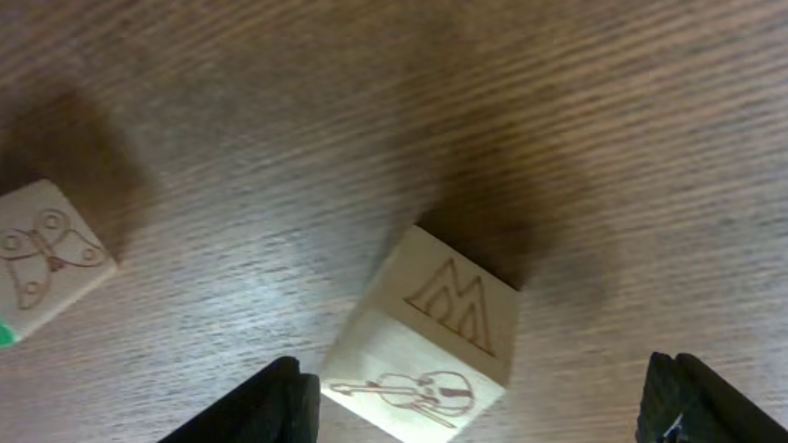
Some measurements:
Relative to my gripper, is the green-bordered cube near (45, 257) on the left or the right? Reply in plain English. To center on the green-bordered cube near (45, 257), the arm must translate left.
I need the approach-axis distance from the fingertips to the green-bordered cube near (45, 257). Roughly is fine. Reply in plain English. The gripper's remaining advance to be level with the green-bordered cube near (45, 257) is 3 cm.
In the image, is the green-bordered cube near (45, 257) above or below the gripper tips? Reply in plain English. The green-bordered cube near (45, 257) appears above the gripper tips in the image.
